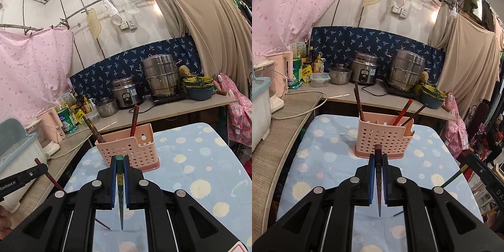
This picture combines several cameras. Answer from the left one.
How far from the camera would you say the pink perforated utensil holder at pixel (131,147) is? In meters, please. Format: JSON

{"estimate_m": 0.360}

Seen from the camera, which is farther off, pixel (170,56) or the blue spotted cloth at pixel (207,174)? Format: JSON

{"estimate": "pixel (170,56)"}

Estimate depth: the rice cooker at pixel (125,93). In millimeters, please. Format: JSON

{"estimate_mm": 969}

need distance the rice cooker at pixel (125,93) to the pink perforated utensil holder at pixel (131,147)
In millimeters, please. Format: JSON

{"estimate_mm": 695}

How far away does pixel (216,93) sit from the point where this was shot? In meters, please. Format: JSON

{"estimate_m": 0.762}

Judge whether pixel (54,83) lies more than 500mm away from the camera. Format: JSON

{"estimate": true}

